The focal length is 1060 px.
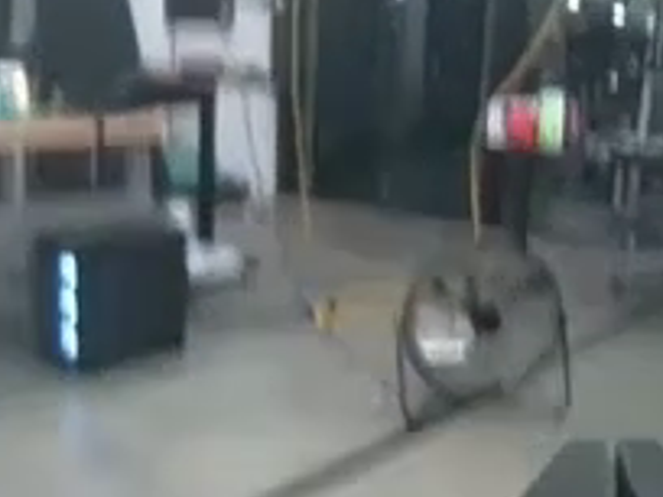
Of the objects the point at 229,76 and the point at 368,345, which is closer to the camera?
the point at 368,345

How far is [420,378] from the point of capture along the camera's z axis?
3.44 m

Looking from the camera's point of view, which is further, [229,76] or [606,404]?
[229,76]

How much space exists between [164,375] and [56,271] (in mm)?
490

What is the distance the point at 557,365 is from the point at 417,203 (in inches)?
67.65

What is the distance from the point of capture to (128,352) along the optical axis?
3.82 metres

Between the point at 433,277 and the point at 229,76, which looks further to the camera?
the point at 229,76

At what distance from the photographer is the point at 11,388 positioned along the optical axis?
3.62m

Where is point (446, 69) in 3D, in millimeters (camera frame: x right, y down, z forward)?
(583, -882, 5240)

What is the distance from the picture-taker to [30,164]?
369.8 cm

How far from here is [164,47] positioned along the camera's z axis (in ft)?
15.78

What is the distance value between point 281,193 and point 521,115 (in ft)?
5.71

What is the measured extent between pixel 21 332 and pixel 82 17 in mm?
1296

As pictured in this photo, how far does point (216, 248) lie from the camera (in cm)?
490.2

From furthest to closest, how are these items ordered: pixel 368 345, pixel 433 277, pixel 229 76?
pixel 229 76, pixel 368 345, pixel 433 277

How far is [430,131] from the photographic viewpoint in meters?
5.35

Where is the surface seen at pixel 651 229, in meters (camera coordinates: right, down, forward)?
(1.492, -0.094, 4.753)

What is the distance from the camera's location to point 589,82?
485.6 cm

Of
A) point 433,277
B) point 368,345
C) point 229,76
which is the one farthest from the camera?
point 229,76

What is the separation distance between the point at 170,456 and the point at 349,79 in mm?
2884

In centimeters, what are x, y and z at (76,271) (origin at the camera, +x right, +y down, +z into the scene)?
(-80.5, 8.0, 363.2)

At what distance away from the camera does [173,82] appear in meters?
4.20

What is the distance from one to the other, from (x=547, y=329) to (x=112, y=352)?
1.49m
